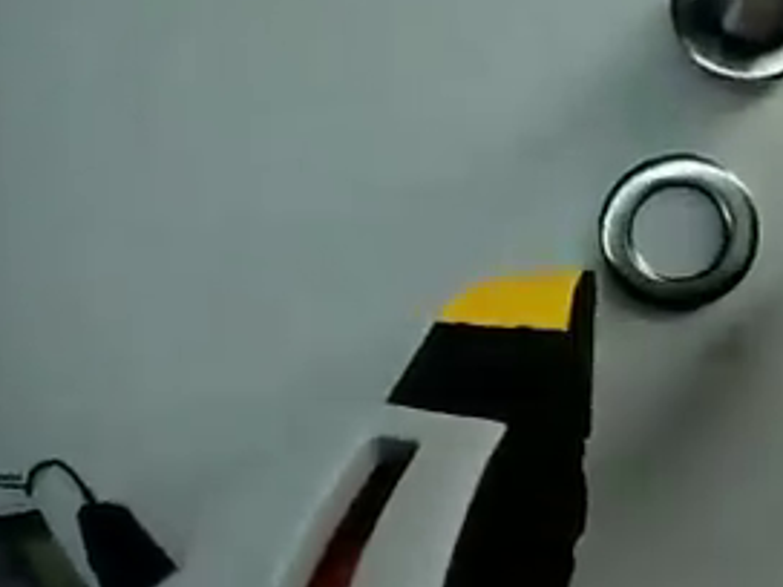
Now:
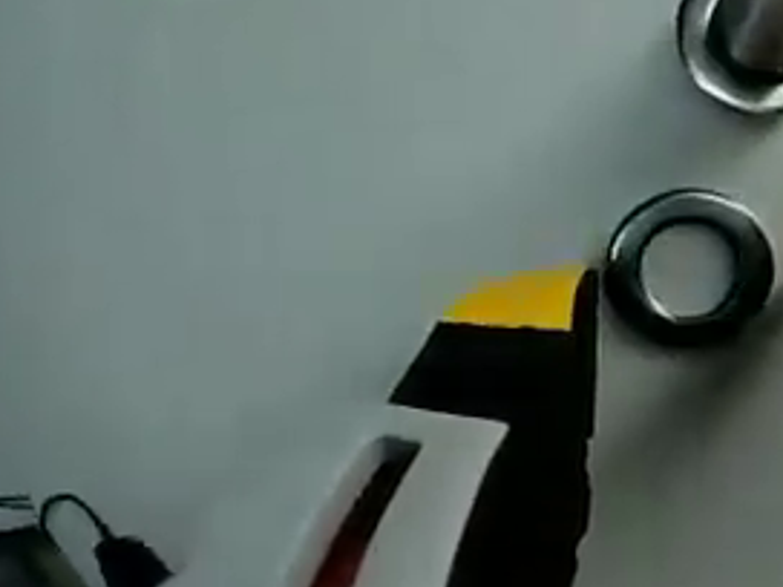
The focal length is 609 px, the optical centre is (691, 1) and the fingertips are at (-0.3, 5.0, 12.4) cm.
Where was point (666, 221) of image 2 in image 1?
[657, 185]
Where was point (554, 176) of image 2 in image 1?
[551, 145]
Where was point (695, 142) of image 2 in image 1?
[686, 110]
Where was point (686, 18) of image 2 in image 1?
out of view
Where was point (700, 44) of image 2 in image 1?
[692, 19]
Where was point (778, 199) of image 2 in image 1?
[766, 167]
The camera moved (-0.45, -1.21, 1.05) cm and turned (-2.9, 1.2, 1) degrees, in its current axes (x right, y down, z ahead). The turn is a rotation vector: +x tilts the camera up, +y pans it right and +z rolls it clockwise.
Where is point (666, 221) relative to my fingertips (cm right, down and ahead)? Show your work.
Same point in image 1: (657, 185)
Lens distortion: small
With the camera's turn undone = (657, 185) rotated by (2.9, -1.2, -1) degrees = (648, 153)
Disparity in y = 153 - 221 = -68 px
Pixels from centre = 153 - 1 = 152 px
Depth = (focal length · move down - pixels from centre · move ahead) / disparity = (609 · (-1.21) - 152 · 1.05) / (-68) = (-736.89 - 159.6) / (-68) = -896.49 / (-68) = 13.2 cm
Right of the camera ≈ -0.6 cm
Down from the camera ≈ 5.0 cm
From the fingertips = (right, down, depth) - fingertips = (-0.6, 5.0, 13.2) - (-0.3, 5.0, 12.4) = (-0.3, 0.0, 0.8) cm
Is that point where the fingertips would close? maybe
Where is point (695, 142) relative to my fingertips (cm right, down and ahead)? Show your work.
Same point in image 1: (686, 110)
Lens distortion: small
With the camera's turn undone = (686, 110) rotated by (2.9, -1.2, -1) degrees = (675, 79)
Disparity in y = 79 - 142 = -63 px
Pixels from centre = 79 - 1 = 78 px
Depth = (focal length · move down - pixels from centre · move ahead) / disparity = (609 · (-1.21) - 78 · 1.05) / (-63) = (-736.89 - 81.9) / (-63) = -818.79 / (-63) = 13.0 cm
Right of the camera = (x - centre x) · depth / focal length = (695 - 691) · 13.0 / 609 = 0.1 cm
Down from the camera = (y - centre y) · depth / focal length = (142 - 1) · 13.0 / 609 = 3.0 cm
From the fingertips = (right, down, depth) - fingertips = (0.1, 3.0, 13.0) - (-0.3, 5.0, 12.4) = (0.4, -2.0, 0.6) cm
Is that point where the fingertips would close? no
